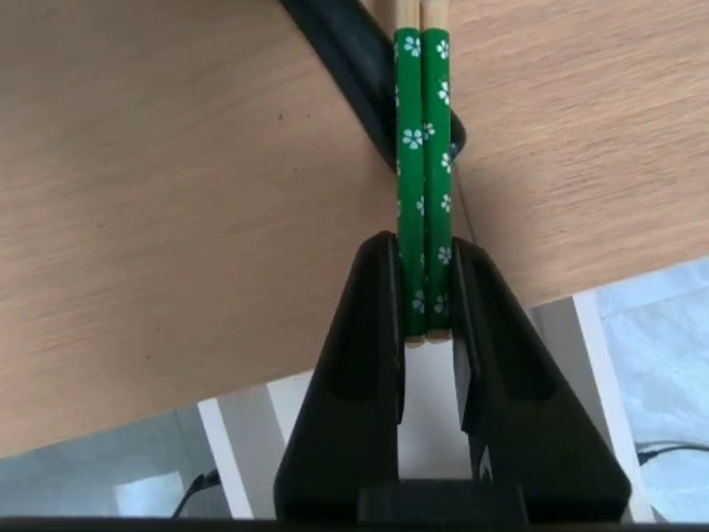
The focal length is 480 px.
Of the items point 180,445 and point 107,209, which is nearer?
point 107,209

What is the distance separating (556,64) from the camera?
0.15 m

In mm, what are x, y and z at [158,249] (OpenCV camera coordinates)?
(-62, -5, 157)

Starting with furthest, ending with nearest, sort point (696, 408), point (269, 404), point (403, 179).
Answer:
point (696, 408)
point (269, 404)
point (403, 179)

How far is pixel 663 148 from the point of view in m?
0.15

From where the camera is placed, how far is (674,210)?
14.7cm

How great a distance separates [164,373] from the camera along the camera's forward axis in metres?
0.16

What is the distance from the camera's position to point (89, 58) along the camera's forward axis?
0.16m

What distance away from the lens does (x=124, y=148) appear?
15.9 centimetres

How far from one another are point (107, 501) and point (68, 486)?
0.268 feet

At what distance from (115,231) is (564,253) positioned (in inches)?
5.64

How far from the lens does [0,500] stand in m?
1.00

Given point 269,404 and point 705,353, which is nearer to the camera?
point 269,404

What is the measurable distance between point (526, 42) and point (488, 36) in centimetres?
1.2

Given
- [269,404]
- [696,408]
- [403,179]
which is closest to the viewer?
[403,179]

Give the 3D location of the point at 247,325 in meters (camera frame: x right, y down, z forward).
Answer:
(-0.034, 0.019, 0.155)

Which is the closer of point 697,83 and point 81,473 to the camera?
point 697,83

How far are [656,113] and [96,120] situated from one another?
17.9 centimetres

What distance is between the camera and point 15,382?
0.527 feet

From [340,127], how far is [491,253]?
0.06 metres

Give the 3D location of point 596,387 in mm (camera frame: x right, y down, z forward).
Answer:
(212, 107, 408)

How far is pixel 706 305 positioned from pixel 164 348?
965 millimetres

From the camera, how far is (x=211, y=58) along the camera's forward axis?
6.18 inches
